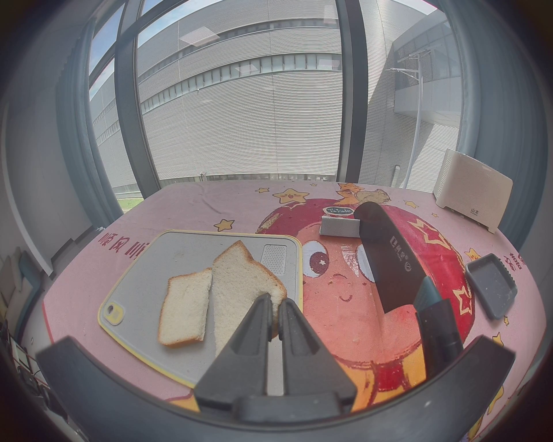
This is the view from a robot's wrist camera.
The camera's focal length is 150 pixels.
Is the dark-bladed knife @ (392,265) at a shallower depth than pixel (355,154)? yes
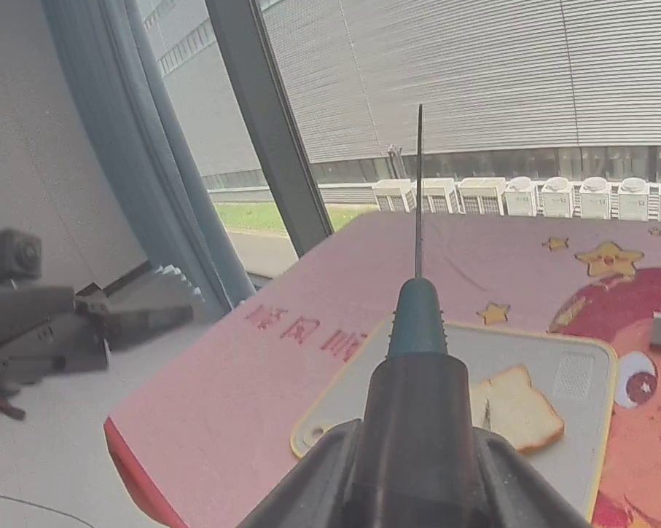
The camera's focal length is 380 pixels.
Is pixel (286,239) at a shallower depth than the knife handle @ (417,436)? no
